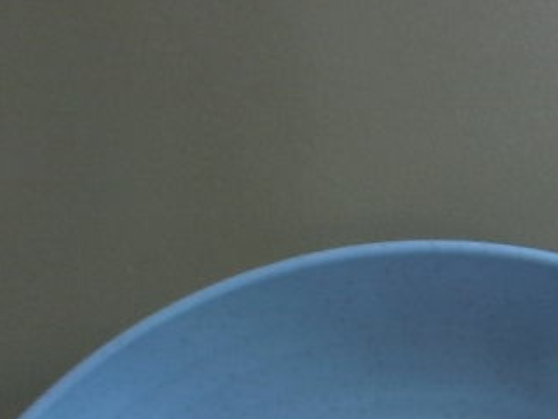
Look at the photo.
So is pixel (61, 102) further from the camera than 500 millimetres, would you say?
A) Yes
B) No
B)
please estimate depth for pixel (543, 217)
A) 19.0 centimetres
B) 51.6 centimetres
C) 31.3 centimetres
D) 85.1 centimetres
A)
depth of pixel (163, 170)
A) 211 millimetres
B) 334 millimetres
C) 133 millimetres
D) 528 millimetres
A)
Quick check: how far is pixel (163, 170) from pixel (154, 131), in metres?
0.011 metres
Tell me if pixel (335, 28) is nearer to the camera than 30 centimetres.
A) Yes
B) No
A)
